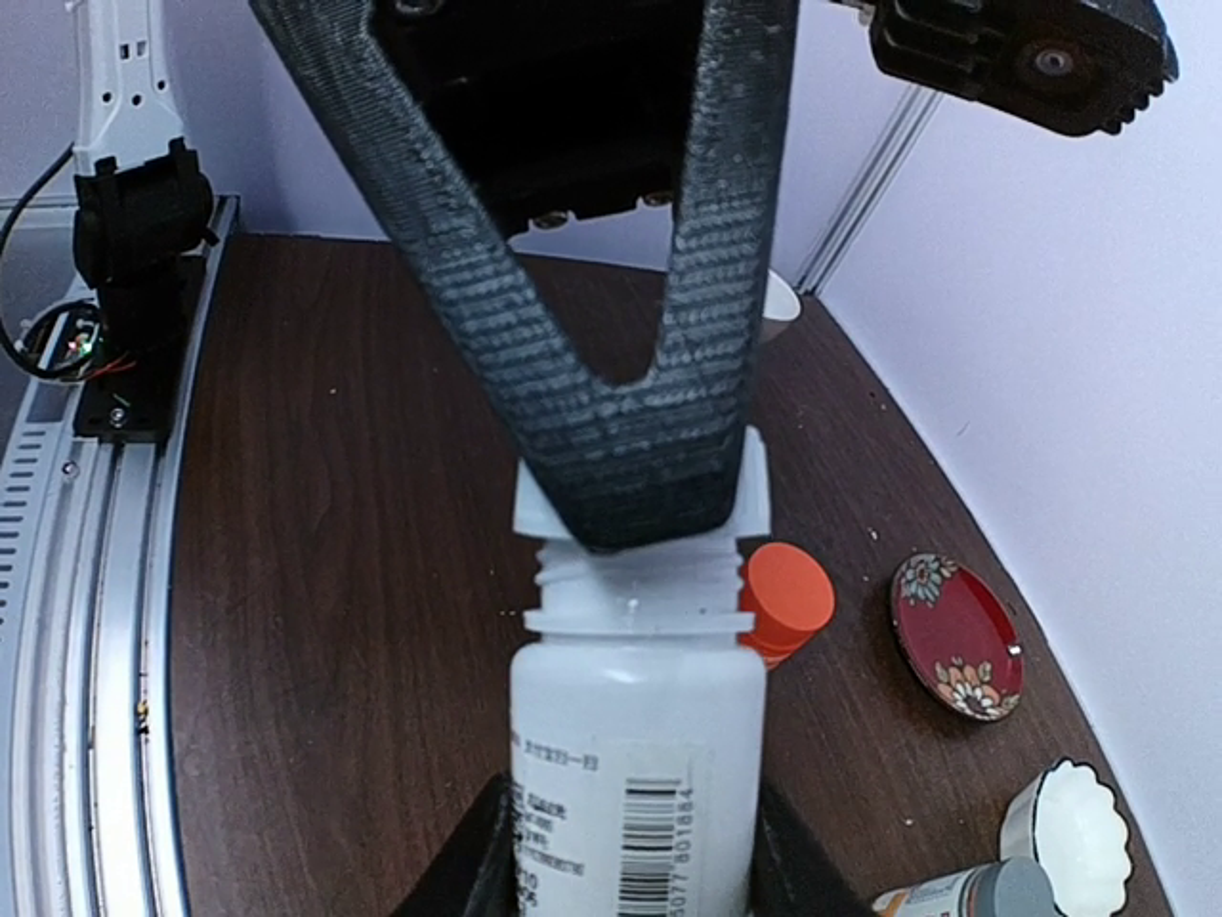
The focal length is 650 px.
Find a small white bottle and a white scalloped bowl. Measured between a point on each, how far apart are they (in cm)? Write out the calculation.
Small white bottle: at (638, 692), depth: about 6.6 cm
White scalloped bowl: at (1062, 822), depth: about 37.0 cm
Offset across the image: about 43.6 cm
Depth offset = 37.0 - 6.6 = 30.4 cm
Straight-line distance = sqrt(offset across the image^2 + depth offset^2) = sqrt(43.6^2 + 30.4^2) = 53.2 cm
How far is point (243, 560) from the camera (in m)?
0.318
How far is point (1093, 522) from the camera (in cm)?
52.1
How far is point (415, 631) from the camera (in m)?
0.334
